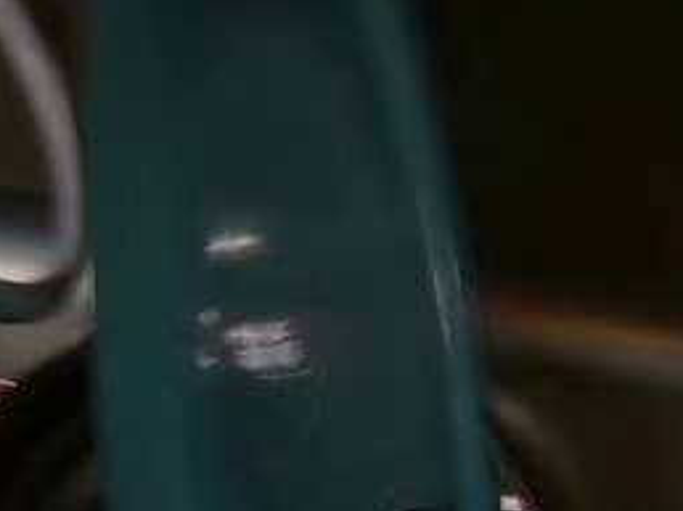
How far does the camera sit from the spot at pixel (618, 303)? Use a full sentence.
The spot at pixel (618, 303) appears at a camera distance of 38.9 centimeters.
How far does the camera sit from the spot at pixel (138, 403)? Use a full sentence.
The spot at pixel (138, 403) appears at a camera distance of 20.6 centimeters.
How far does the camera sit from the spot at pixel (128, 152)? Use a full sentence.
The spot at pixel (128, 152) appears at a camera distance of 20.4 centimeters.
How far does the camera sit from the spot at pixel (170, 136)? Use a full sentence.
The spot at pixel (170, 136) appears at a camera distance of 19.5 centimeters.
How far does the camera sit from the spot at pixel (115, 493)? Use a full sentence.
The spot at pixel (115, 493) appears at a camera distance of 21.0 centimeters.
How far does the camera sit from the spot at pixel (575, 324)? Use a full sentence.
The spot at pixel (575, 324) appears at a camera distance of 39.2 centimeters.
